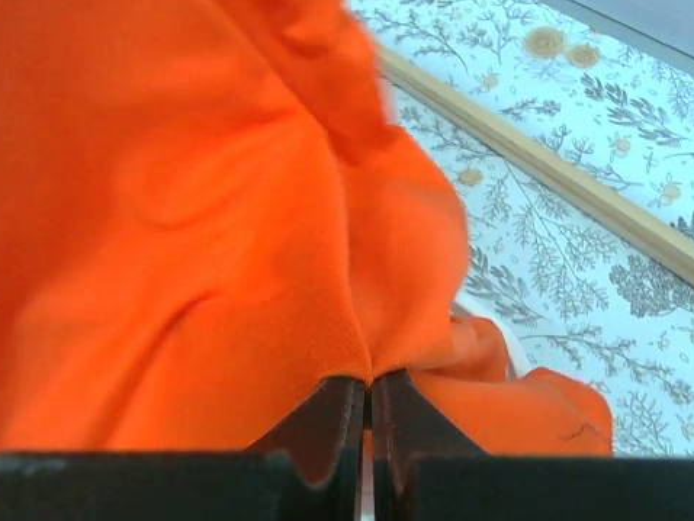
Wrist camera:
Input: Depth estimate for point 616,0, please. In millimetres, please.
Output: 543 mm
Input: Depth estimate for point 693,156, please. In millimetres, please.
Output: 468 mm
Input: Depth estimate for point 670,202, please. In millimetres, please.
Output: 458 mm
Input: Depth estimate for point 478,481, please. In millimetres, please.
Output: 32 mm
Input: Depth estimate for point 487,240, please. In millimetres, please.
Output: 485 mm
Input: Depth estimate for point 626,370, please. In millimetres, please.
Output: 414 mm
